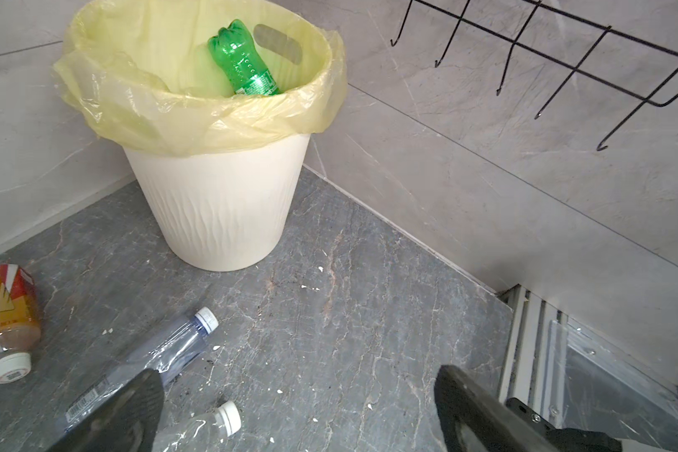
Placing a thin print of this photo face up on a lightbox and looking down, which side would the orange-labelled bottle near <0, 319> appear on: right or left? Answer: Left
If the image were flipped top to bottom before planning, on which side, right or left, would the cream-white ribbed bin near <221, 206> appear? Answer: Left
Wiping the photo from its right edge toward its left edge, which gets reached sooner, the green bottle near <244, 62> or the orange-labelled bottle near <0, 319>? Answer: The green bottle
